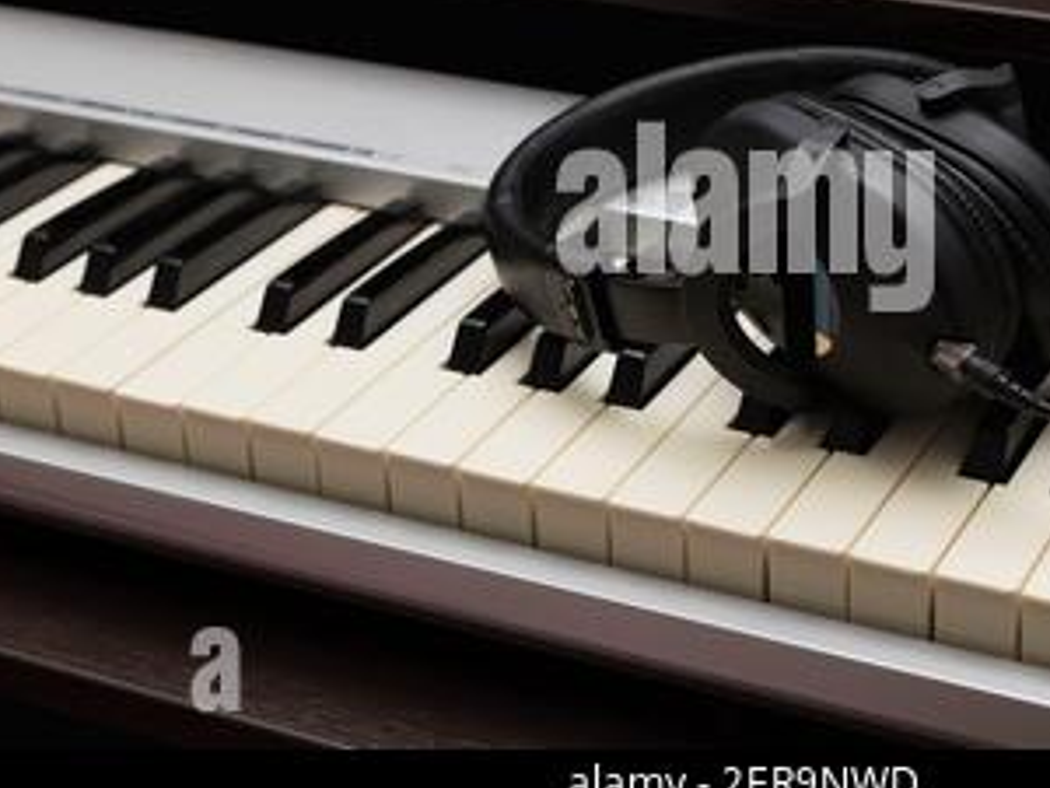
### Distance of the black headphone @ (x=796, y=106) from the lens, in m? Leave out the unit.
0.967

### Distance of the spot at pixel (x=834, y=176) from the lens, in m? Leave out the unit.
0.932

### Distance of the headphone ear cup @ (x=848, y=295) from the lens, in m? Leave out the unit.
0.938

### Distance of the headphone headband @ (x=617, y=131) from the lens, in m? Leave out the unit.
1.048

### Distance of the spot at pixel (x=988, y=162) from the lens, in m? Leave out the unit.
0.943

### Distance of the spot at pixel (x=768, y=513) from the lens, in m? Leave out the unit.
0.946

